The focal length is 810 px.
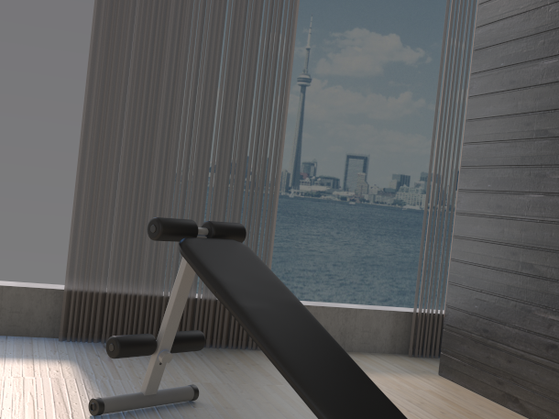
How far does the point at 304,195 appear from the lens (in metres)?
34.3

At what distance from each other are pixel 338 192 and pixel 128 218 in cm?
2979

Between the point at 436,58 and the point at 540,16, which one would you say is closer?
the point at 540,16

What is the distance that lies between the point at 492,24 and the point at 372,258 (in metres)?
29.7

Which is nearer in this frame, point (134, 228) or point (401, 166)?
point (134, 228)

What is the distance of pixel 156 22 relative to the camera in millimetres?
4335

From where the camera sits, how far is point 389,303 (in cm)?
3347

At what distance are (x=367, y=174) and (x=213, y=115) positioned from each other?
2955 centimetres

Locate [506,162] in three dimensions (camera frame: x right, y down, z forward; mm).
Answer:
(1116, -230, 3988)

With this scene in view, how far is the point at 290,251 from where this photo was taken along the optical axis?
3439cm

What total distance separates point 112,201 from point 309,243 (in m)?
30.0

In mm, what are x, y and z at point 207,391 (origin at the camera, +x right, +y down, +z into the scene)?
(-310, 785, 3507)

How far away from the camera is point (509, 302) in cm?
386

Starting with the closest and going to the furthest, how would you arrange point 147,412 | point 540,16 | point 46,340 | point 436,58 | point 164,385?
point 147,412 → point 164,385 → point 540,16 → point 46,340 → point 436,58

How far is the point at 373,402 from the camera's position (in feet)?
8.31

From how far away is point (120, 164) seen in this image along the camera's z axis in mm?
4307

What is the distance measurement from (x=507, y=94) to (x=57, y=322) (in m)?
2.61

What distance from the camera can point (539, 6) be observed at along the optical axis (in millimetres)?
3853

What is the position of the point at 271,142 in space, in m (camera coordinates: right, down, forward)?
(-0.04, -0.38, 4.55)

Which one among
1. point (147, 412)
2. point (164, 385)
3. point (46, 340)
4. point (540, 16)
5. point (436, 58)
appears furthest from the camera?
point (436, 58)

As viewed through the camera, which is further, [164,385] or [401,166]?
[401,166]

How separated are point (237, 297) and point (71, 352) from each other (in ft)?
5.44

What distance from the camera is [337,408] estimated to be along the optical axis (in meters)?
2.41
